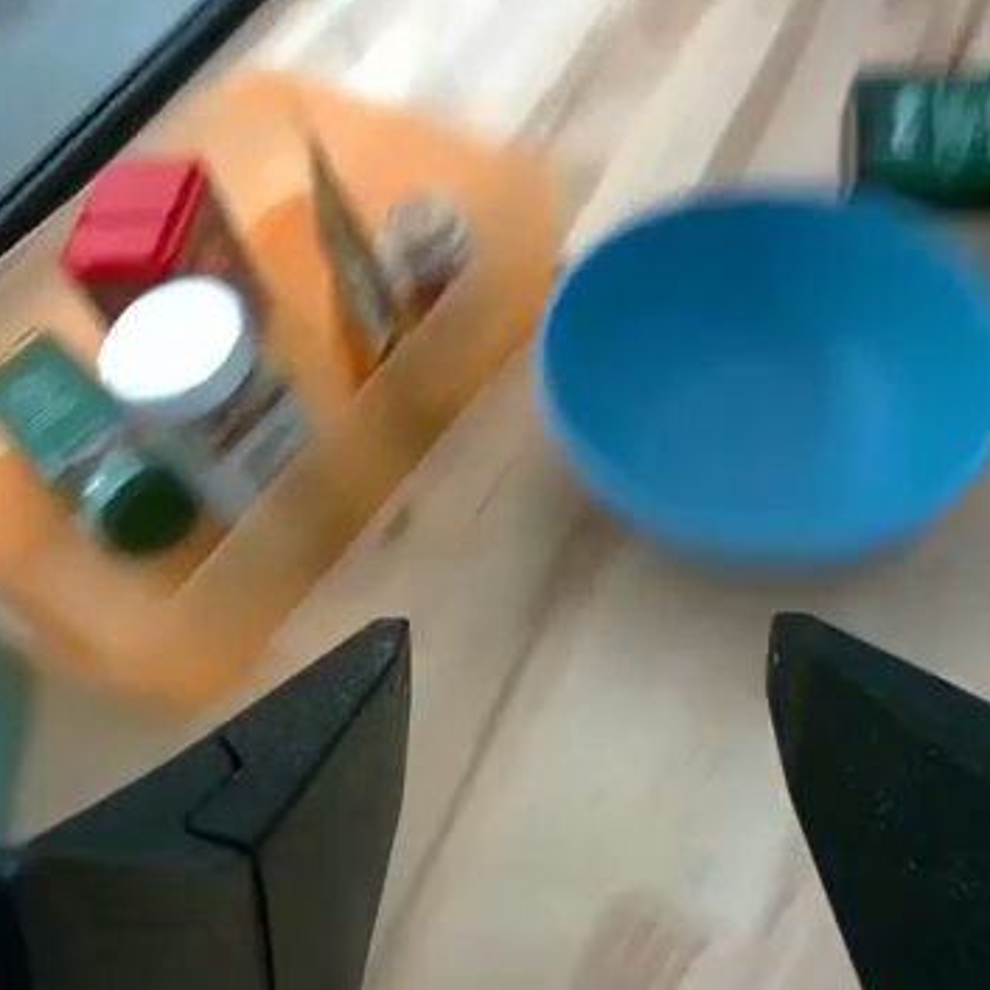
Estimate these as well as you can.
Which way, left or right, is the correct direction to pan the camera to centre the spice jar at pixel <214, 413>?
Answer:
Left
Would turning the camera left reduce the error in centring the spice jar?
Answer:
Yes
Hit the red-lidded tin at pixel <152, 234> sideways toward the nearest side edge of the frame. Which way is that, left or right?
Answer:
Left
